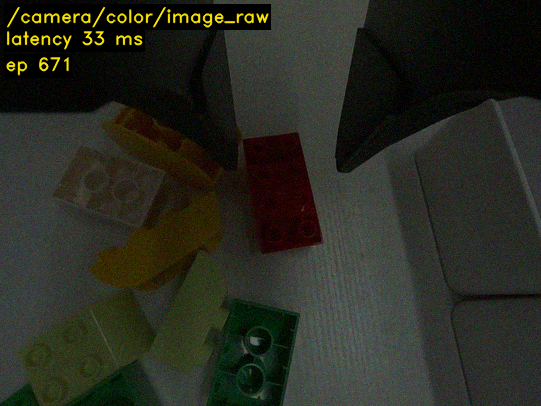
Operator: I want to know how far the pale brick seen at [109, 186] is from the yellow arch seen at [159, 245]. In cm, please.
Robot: 4.4
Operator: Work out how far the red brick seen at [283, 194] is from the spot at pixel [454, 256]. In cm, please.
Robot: 9.8
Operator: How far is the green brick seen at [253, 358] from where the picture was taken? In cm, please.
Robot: 14.7
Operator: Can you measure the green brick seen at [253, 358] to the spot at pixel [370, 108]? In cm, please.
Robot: 11.6
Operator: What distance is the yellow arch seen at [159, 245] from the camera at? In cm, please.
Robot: 14.8
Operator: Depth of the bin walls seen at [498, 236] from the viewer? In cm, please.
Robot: 14.4
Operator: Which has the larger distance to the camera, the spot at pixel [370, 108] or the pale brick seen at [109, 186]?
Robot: pale brick seen at [109, 186]
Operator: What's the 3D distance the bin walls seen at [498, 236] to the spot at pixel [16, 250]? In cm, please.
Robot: 23.5
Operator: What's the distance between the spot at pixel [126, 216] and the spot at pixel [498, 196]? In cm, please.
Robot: 16.9
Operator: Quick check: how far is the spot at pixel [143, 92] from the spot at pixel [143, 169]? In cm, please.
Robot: 10.9
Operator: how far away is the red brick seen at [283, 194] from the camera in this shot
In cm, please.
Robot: 17.1
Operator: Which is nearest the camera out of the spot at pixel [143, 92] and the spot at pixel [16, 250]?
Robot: spot at pixel [143, 92]
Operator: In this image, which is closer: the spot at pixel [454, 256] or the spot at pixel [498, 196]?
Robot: spot at pixel [498, 196]
